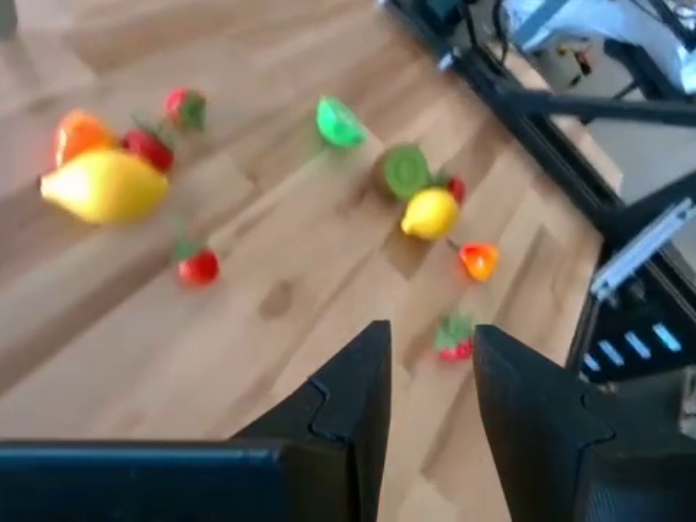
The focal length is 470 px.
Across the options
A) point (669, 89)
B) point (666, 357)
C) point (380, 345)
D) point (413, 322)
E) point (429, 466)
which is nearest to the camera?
point (380, 345)

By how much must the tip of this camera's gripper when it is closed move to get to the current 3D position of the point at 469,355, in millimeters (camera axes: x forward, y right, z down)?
(260, 78, 56)

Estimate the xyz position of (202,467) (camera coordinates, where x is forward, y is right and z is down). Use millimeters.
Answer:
(35, -11, 15)

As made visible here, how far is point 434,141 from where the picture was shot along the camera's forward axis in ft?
1.628

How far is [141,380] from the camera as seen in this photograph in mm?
272

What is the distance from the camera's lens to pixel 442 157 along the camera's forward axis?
1.613 ft

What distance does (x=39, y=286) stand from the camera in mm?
267

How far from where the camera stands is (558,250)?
0.530 m

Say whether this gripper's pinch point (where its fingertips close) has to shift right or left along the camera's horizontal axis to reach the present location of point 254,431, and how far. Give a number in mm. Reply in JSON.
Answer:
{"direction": "left", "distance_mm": 31}

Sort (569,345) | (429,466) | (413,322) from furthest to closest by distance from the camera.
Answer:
(569,345) → (413,322) → (429,466)

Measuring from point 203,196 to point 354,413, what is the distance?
299 mm

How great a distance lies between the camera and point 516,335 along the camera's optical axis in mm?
436

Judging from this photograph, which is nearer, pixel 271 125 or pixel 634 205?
pixel 271 125

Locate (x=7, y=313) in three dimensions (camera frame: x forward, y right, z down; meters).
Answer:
(0.256, -0.175, 0.027)

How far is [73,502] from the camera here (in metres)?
0.038

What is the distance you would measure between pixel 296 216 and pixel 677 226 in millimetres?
445

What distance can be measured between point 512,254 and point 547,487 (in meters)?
0.445

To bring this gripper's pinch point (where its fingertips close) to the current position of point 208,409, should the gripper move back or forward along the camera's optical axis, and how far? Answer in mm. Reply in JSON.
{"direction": "forward", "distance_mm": 174}

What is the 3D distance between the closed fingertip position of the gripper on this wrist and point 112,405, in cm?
21.8

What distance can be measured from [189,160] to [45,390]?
0.565 feet

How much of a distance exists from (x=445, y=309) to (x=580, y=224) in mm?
290

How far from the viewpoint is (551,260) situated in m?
0.513

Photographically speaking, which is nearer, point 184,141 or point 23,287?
point 23,287

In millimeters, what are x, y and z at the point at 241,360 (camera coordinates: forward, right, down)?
(303, -67, 63)

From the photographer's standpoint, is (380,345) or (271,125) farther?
(271,125)

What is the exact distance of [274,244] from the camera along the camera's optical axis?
1.149ft

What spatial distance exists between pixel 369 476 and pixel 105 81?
350mm
